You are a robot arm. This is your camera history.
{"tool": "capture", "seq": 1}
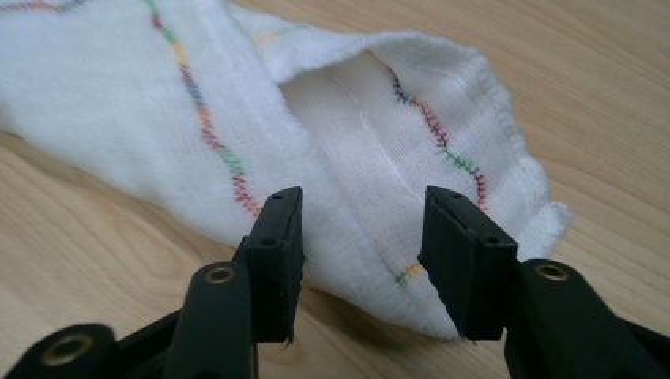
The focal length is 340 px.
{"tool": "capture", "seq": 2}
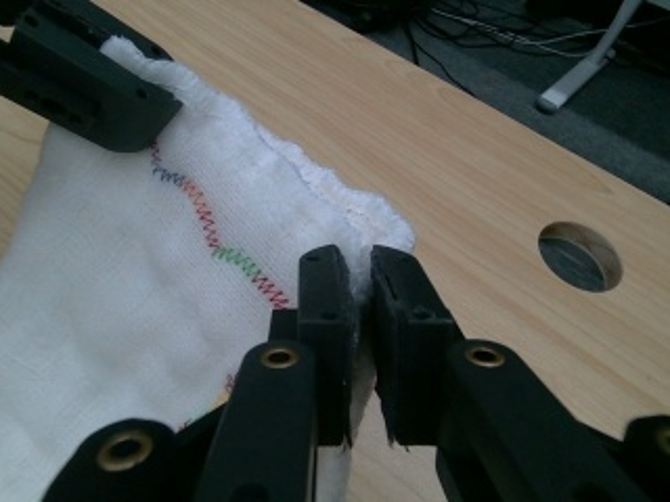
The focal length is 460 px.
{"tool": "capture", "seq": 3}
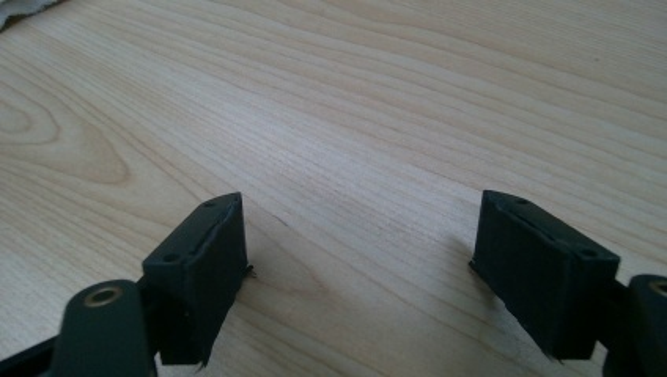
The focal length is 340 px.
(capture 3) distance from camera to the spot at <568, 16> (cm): 17
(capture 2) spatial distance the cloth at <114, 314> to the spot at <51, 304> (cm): 3
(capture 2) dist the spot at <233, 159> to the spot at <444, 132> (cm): 24
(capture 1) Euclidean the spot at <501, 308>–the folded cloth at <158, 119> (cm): 11
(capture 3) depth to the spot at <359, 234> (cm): 11
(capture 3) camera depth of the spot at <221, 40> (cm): 16
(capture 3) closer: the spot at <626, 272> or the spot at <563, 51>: spot at <626, 272>
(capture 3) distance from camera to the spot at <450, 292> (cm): 10
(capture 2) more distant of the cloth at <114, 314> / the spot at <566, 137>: spot at <566, 137>
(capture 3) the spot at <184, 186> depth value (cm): 12
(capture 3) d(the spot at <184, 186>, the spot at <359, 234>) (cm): 6
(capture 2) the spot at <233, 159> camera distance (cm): 11
